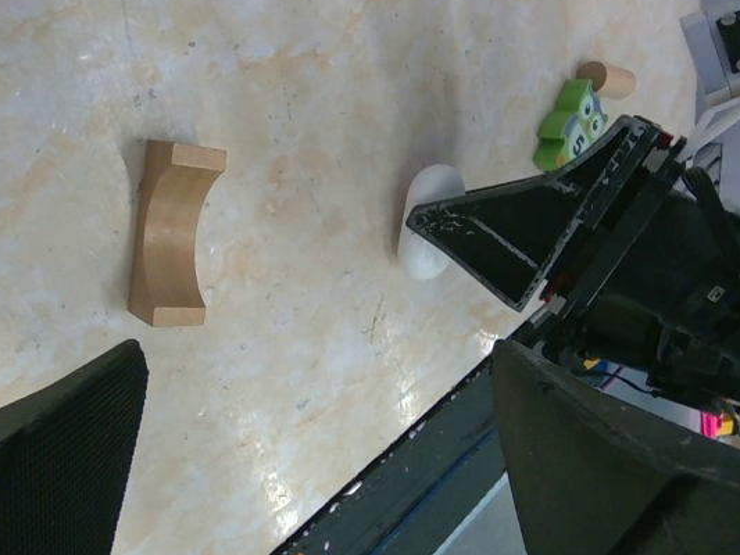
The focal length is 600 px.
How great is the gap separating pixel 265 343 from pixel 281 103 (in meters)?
0.122

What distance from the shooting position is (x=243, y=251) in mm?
291

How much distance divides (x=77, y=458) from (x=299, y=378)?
0.237m

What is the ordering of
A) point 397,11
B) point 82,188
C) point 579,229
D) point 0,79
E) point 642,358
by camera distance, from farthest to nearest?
point 642,358 → point 397,11 → point 579,229 → point 82,188 → point 0,79

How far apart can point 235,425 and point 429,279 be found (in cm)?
16.0

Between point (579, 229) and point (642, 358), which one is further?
point (642, 358)

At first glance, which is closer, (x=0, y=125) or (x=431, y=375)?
(x=0, y=125)

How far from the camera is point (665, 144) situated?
27.0cm

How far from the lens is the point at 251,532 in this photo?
1.104ft

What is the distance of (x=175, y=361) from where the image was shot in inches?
10.91

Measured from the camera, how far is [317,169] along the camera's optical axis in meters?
0.312

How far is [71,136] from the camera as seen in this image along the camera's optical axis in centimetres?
22.2

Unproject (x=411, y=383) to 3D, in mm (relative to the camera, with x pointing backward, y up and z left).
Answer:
(-411, -72, -27)

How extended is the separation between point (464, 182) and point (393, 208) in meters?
0.068

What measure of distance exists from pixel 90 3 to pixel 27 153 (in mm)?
62

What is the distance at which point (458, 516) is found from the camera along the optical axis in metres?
0.482

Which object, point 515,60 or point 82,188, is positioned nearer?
point 82,188

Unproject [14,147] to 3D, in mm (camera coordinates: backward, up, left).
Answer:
(-209, 48, 130)

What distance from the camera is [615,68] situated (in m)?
0.470

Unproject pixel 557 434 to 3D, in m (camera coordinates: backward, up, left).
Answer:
(-0.111, -0.028, -0.033)

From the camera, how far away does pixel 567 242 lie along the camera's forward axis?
29.2 cm

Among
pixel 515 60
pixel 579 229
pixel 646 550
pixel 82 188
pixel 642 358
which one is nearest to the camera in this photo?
pixel 646 550

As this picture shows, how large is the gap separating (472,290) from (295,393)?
0.534 ft
